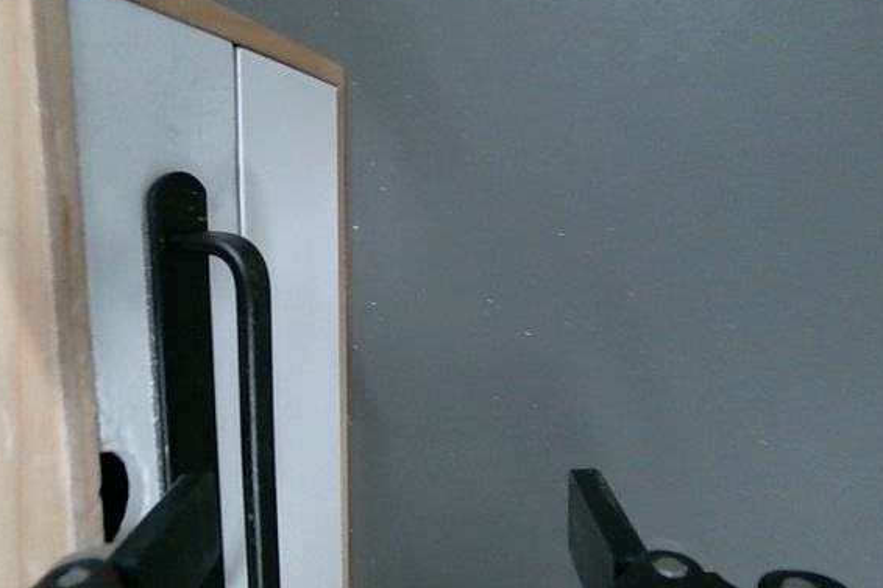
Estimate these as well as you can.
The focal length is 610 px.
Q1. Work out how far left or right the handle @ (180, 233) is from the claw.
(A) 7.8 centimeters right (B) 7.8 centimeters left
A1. B

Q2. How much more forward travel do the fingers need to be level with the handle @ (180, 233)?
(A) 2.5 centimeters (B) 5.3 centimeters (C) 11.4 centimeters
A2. B

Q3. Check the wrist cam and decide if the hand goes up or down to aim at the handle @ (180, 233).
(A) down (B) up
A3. B

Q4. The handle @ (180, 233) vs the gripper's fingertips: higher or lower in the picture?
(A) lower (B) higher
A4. B

